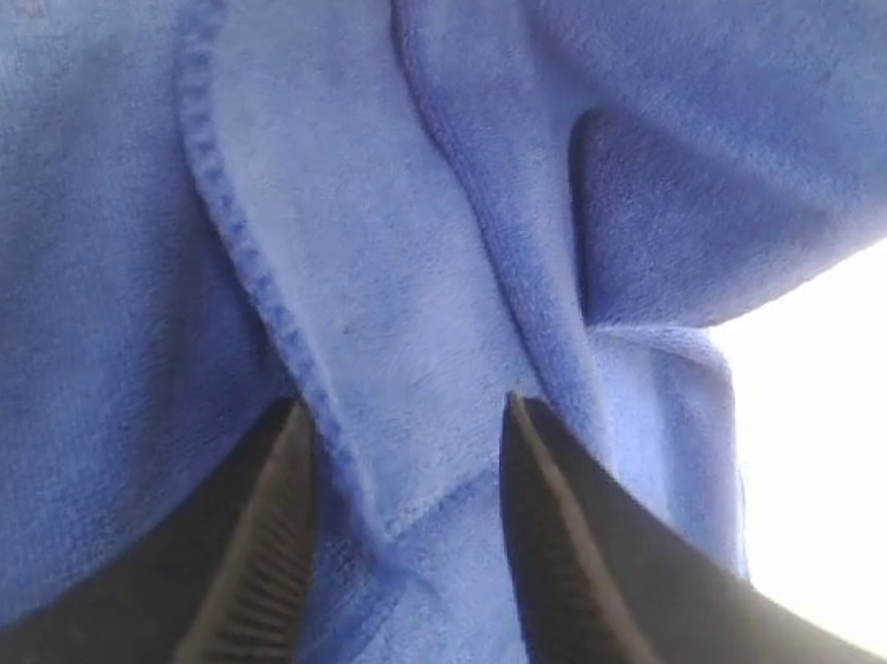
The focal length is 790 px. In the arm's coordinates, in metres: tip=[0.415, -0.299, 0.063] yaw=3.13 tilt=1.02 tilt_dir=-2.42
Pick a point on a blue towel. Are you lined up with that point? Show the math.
Blue towel: pixel (401, 159)
Spot straight below the gripper: (327, 454)
Error right in the image ≈ 0.027 m
Error up in the image ≈ 0.060 m
Image right, in the arm's axes = (cos(yaw), sin(yaw)) = (cos(3.13), sin(3.13)) = (-1.000, 0.012)
Image up, in the arm's axes = (-sin(yaw), cos(yaw)) = (-0.012, -1.000)
Move = error right × image right + error up × image up = 0.027 × (-1.000, 0.012) + 0.060 × (-0.012, -1.000) = (-0.028, -0.060) m
New position = tip + move = (0.415, -0.299) + (-0.028, -0.060) = (0.387, -0.359) m
Distance to move = √((-0.028)² + (-0.060)²) = 0.066 m
Lined up (within 0.02 m)? 0.066 ≥ 0.02, so no
